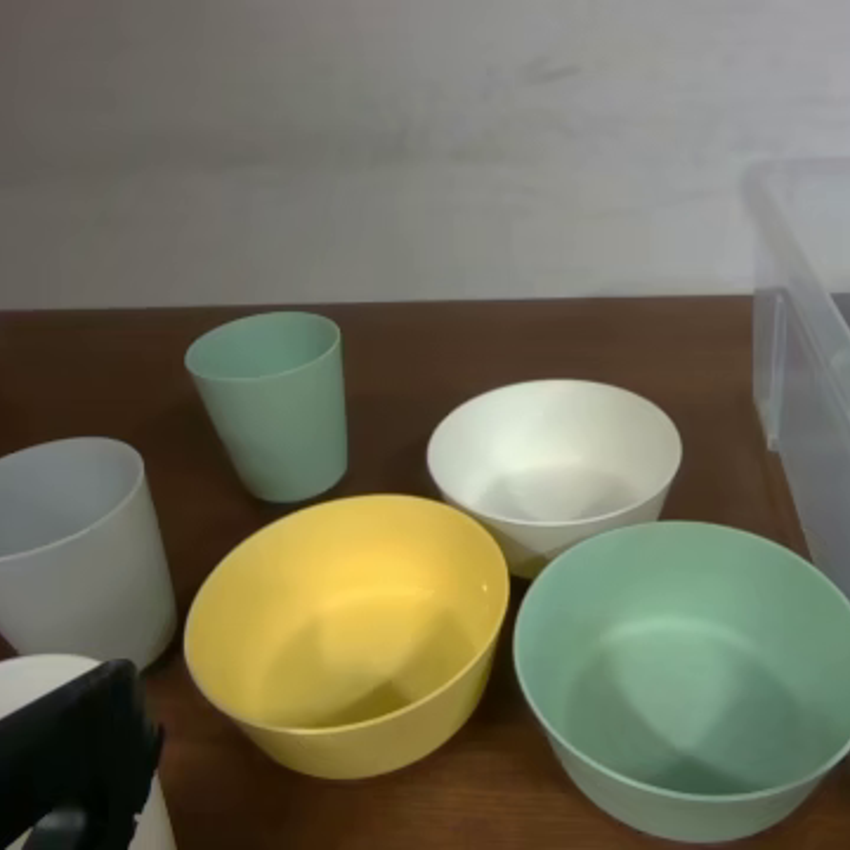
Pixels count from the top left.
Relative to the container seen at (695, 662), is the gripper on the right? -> no
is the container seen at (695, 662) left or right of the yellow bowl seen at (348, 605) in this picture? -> right
